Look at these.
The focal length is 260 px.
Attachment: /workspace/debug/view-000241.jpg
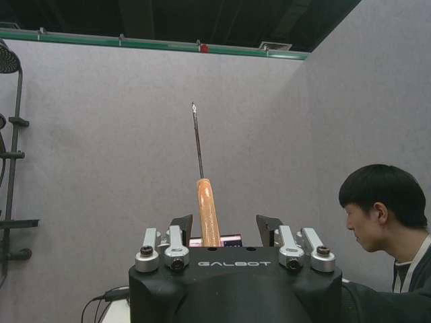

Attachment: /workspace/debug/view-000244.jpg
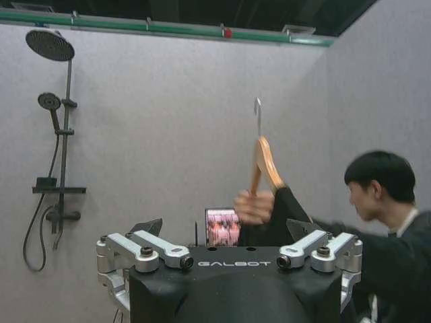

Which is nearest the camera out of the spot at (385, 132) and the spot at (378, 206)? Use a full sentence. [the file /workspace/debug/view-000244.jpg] Comparing the spot at (385, 132) with the spot at (378, 206), the nearer to the camera is the spot at (378, 206).
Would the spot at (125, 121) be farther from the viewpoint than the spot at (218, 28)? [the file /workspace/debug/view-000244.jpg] no
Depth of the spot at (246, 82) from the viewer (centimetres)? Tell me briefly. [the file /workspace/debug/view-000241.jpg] The scene depth at the spot at (246, 82) is 179 centimetres.
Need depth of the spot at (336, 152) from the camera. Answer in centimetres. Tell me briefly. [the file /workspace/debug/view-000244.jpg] The scene depth at the spot at (336, 152) is 185 centimetres.
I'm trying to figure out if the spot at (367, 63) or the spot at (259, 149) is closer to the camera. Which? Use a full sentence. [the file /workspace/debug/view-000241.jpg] From the camera's viewpoint, the closer of the spot at (367, 63) and the spot at (259, 149) is the spot at (367, 63).
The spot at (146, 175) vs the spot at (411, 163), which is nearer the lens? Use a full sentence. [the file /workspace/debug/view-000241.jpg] Out of the spot at (146, 175) and the spot at (411, 163), closest to the camera is the spot at (411, 163).
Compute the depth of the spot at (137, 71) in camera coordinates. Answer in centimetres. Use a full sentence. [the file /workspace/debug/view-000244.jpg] The distance from the camera to the spot at (137, 71) is 179 centimetres.
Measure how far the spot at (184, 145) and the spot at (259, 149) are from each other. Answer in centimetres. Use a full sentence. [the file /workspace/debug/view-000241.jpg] The spot at (184, 145) and the spot at (259, 149) sit about 49 centimetres from each other.
